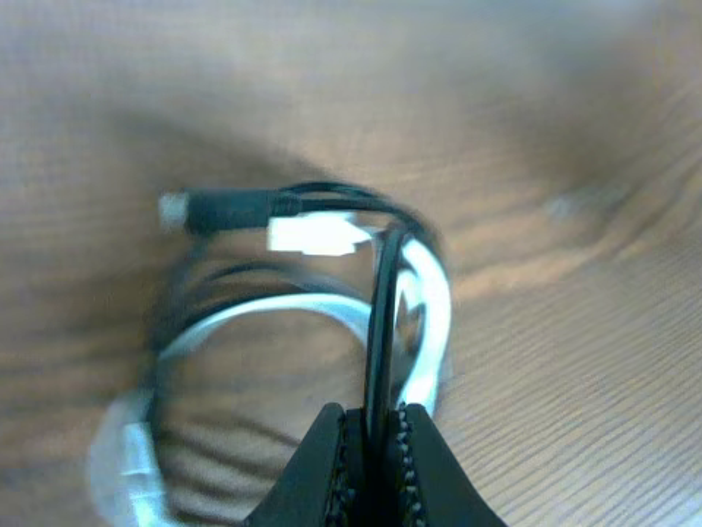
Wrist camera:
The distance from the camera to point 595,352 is 27.2 centimeters.
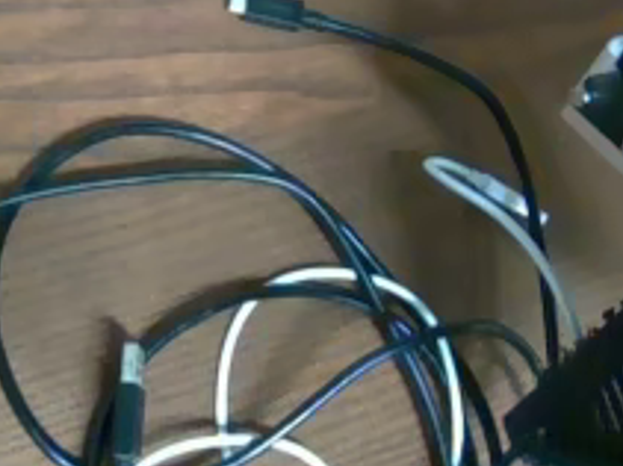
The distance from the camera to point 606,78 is 26.5 centimeters.
